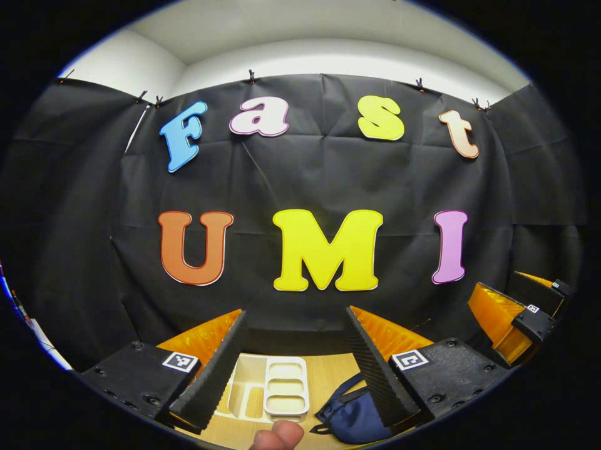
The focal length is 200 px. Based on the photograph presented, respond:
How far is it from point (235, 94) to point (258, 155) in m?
0.35

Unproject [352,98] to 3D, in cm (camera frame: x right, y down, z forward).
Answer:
(18.6, -51.9, 56.1)

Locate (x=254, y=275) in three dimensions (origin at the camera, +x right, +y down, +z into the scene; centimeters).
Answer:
(-13.8, 17.4, 56.6)

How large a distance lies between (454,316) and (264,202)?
86.1cm

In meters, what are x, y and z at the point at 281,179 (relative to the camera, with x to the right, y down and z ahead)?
(-0.056, -0.154, 0.569)

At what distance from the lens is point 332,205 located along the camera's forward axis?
1.843 feet

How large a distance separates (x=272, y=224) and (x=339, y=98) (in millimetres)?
556

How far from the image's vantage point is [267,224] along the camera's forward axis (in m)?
0.57

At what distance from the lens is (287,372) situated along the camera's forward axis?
341 mm

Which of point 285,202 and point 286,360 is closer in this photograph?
point 286,360

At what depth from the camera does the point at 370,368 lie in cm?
6.9

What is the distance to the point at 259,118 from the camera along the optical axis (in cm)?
57.4

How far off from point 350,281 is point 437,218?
1.202 ft

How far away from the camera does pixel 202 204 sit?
0.58 meters

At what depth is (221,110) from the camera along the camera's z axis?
22.88 inches

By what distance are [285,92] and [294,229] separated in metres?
0.57

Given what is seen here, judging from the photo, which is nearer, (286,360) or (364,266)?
(286,360)

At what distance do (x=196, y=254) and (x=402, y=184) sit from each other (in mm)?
699

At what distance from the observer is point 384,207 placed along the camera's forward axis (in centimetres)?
55.4

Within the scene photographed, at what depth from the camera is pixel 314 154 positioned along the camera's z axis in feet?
1.86
